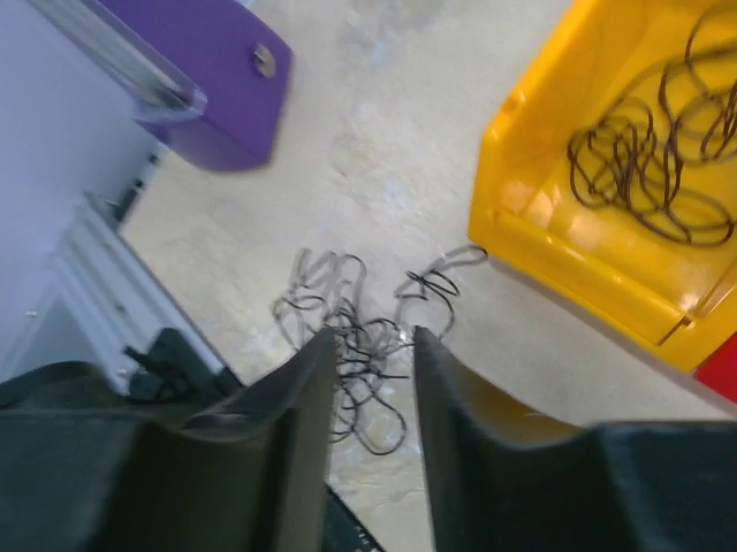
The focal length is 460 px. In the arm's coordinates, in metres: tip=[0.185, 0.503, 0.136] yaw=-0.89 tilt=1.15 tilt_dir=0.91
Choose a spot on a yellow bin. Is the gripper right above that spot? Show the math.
Yellow bin: at (605, 281)
Where the gripper would land: (479, 357)
Gap right in the image ≈ 0.070 m
Gap up in the image ≈ 0.029 m
Image right, in the arm's axes = (cos(yaw), sin(yaw)) = (cos(-0.89), sin(-0.89)) = (0.629, -0.777)
Image up, in the arm's axes = (-sin(yaw), cos(yaw)) = (0.777, 0.629)
Move = gap right × image right + gap up × image up = 0.070 × (0.629, -0.777) + 0.029 × (0.777, 0.629) = (0.067, -0.036) m
Target = tip + move = (0.185, 0.503) + (0.067, -0.036) = (0.252, 0.467) m
Length of the move = √(0.067² + (-0.036)²) = 0.076 m
Lined up (within 0.02 m)? 0.076 ≥ 0.02, so no
